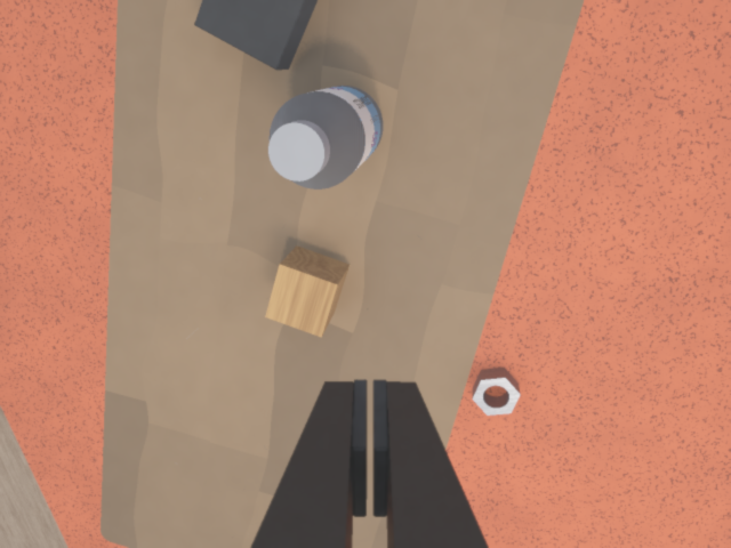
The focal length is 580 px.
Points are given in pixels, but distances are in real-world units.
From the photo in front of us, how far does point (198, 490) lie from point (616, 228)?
44.3 centimetres

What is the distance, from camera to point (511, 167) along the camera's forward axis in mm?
410

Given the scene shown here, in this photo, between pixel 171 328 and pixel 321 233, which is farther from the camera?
pixel 171 328

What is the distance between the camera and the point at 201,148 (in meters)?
0.444

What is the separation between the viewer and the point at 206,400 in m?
0.525

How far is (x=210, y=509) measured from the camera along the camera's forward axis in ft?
1.870

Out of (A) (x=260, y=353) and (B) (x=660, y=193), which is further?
(A) (x=260, y=353)

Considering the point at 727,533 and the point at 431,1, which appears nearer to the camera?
the point at 431,1

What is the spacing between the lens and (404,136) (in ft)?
1.363

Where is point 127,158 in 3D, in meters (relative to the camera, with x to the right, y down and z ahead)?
(-0.186, -0.091, 0.457)

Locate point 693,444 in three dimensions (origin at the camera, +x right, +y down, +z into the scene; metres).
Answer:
(0.259, 0.135, 0.461)

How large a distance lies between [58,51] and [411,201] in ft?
0.942

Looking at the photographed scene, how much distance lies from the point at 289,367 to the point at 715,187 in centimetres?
34.7

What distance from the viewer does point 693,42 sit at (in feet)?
1.201

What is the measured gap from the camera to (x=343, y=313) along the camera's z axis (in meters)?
0.472

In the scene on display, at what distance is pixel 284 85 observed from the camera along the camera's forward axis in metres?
0.417

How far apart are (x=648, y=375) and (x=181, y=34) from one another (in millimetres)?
429
